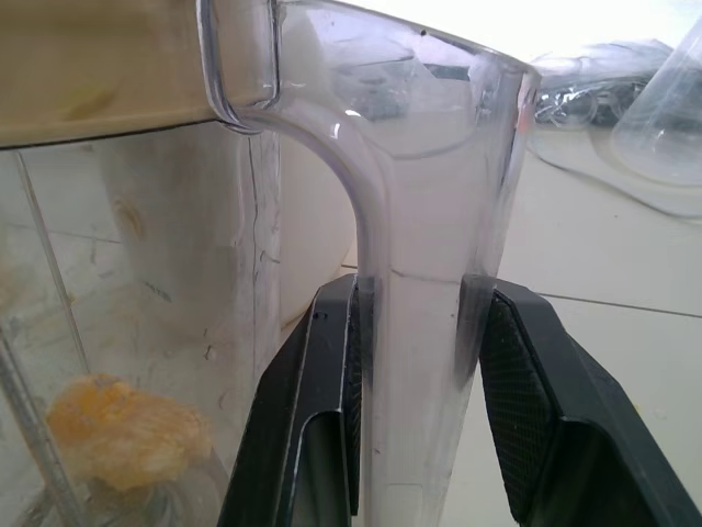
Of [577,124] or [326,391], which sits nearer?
[326,391]

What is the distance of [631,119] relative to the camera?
0.408m

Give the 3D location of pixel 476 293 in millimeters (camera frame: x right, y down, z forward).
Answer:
(25, 5, 82)

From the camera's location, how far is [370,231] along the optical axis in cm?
8.5

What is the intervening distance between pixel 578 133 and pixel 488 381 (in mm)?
456

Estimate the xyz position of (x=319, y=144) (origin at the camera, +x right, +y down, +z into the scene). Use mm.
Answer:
(-5, -22, 79)

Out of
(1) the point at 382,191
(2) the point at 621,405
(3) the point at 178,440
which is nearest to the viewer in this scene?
(2) the point at 621,405

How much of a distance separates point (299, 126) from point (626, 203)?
36.0 cm

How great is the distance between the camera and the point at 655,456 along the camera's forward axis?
0.055m

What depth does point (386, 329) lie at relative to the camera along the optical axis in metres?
0.084

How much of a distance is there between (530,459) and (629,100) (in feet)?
1.688

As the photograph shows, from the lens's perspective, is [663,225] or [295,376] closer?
[295,376]

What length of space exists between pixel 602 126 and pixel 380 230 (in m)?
0.483

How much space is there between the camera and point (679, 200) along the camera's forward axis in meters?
0.353

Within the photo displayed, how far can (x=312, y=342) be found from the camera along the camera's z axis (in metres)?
0.069

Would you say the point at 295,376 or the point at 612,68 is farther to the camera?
the point at 612,68

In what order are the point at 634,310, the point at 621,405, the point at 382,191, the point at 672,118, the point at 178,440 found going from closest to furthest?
the point at 621,405 < the point at 382,191 < the point at 178,440 < the point at 634,310 < the point at 672,118

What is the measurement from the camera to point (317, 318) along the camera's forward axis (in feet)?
0.239

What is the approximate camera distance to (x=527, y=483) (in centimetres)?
6.4

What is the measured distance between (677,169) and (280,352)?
0.459 metres

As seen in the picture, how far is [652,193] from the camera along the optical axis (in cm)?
35.9

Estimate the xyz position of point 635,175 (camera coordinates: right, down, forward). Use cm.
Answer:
(25.8, -8.1, 38.3)
